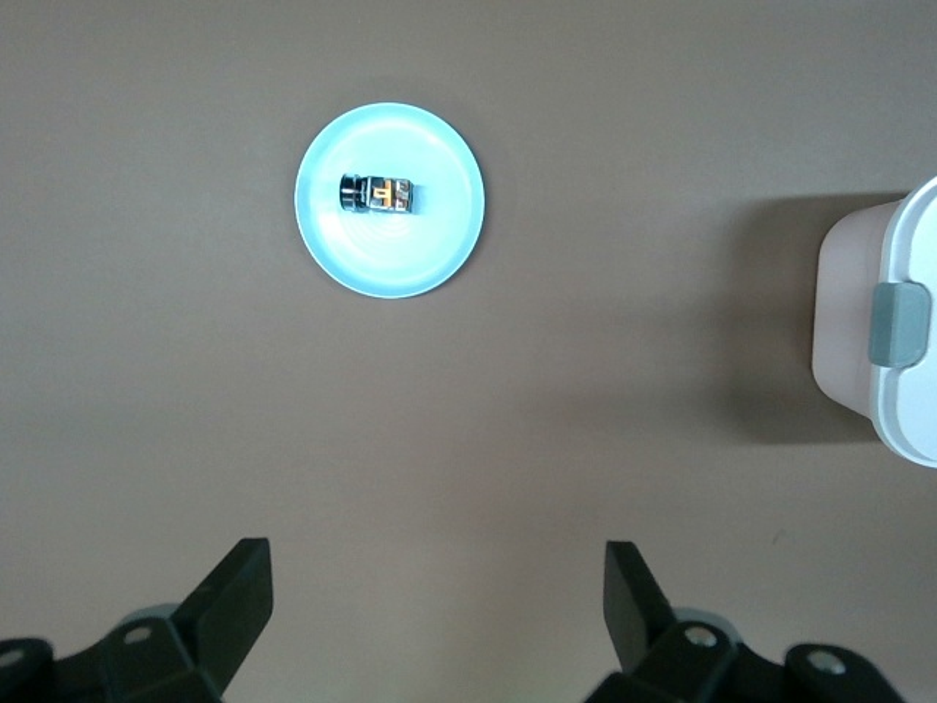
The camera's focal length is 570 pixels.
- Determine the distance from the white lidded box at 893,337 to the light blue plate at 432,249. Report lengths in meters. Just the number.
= 0.399
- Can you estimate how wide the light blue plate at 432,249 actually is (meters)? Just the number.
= 0.185
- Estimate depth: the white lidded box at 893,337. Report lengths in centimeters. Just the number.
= 42.8
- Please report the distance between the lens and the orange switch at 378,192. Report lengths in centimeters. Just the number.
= 53.2
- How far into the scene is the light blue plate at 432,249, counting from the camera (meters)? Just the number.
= 0.572
